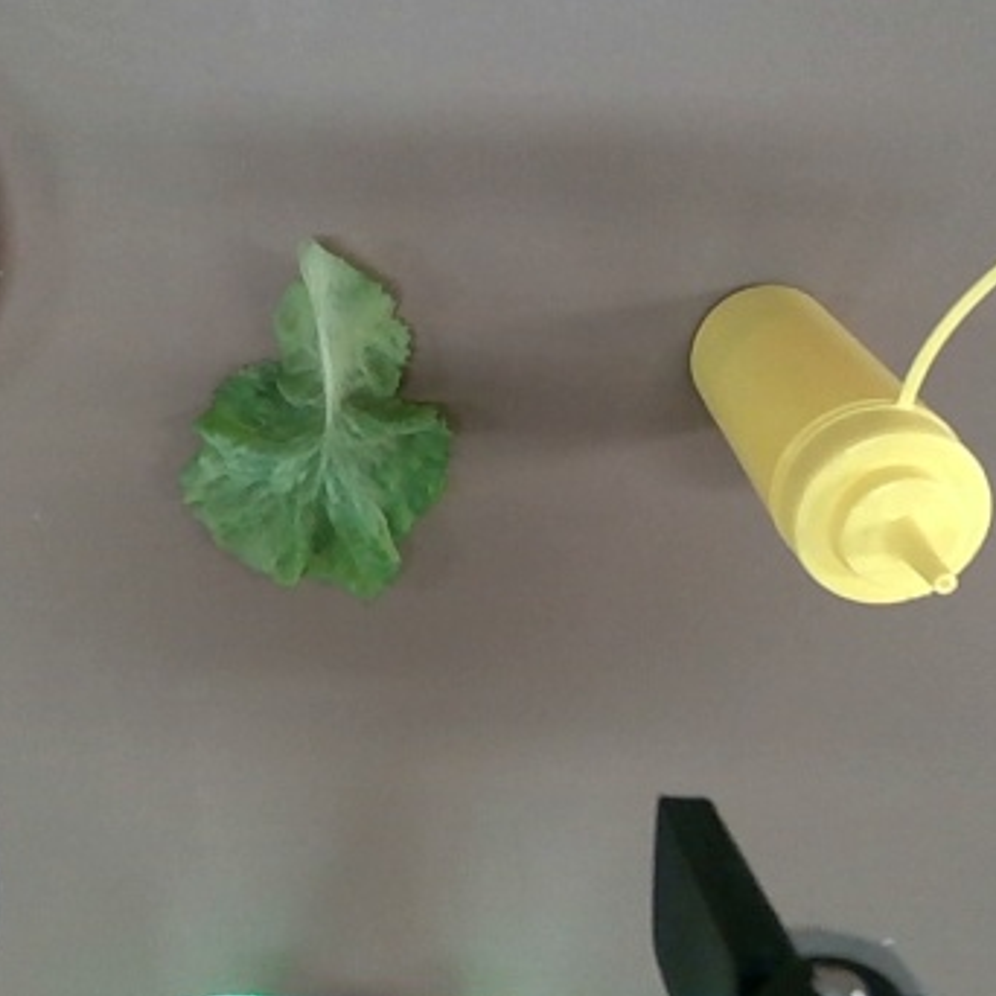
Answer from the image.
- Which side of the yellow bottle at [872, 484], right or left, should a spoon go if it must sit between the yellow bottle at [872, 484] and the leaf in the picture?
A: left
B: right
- A
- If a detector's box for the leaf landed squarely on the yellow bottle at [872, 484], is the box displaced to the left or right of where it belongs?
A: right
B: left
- A
